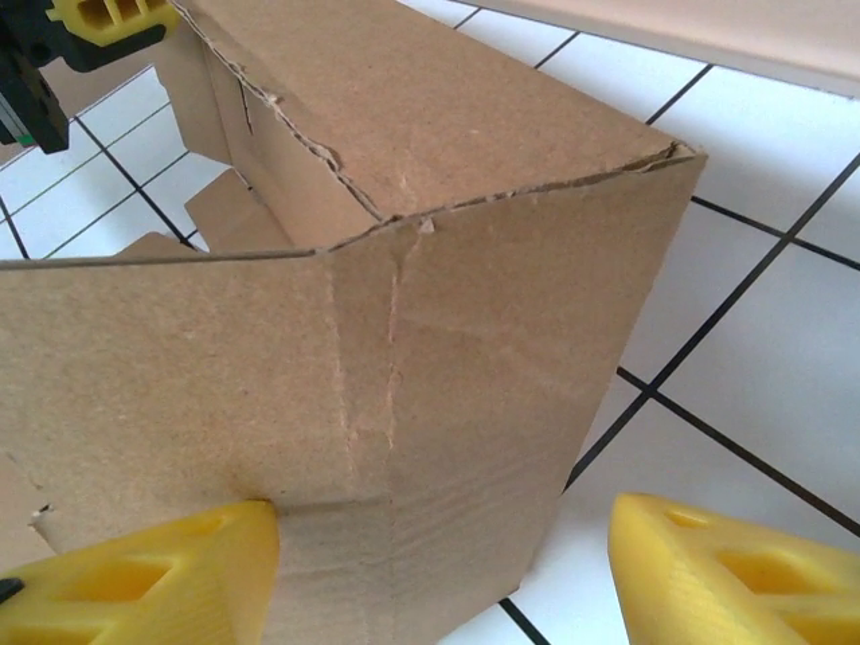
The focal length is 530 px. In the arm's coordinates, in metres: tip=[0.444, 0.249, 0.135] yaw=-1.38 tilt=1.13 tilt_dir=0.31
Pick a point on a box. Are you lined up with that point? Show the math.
Box: pixel (393, 375)
Where the gripper would land if lowered vertically: (524, 626)
Offset right in the picture ~ 0.001 m
Offset up in the picture ~ 0.013 m
Picture right, in the arm's axes = (cos(yaw), sin(yaw)) = (cos(-1.38), sin(-1.38)) = (0.190, -0.982)
Picture up, in the arm's axes = (-sin(yaw), cos(yaw)) = (0.982, 0.190)
Move = offset right * picture right + offset up * picture up = 0.001 * (0.190, -0.982) + 0.013 * (0.982, 0.190) = (0.013, 0.001) m
Target = tip + move = (0.444, 0.249) + (0.013, 0.001) = (0.457, 0.250) m
Length of the move = sqrt(0.013**2 + 0.001**2) = 0.013 m
Lined up (within 0.02 m)? 0.013 < 0.02, so yes
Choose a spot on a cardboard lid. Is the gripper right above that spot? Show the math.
Cardboard lid: pixel (393, 108)
Where the gripper would land if lowered vertically: (524, 626)
Offset right in the picture ~ 0.003 m
Offset up in the picture ~ 0.059 m
Picture right, in the arm's axes = (cos(yaw), sin(yaw)) = (cos(-1.38), sin(-1.38)) = (0.190, -0.982)
Picture up, in the arm's axes = (-sin(yaw), cos(yaw)) = (0.982, 0.190)
Move = offset right * picture right + offset up * picture up = 0.003 * (0.190, -0.982) + 0.059 * (0.982, 0.190) = (0.059, 0.008) m
Target = tip + move = (0.444, 0.249) + (0.059, 0.008) = (0.503, 0.257) m
Length of the move = sqrt(0.059**2 + 0.008**2) = 0.060 m
Lined up (within 0.02 m)? 0.060 >= 0.02, so no
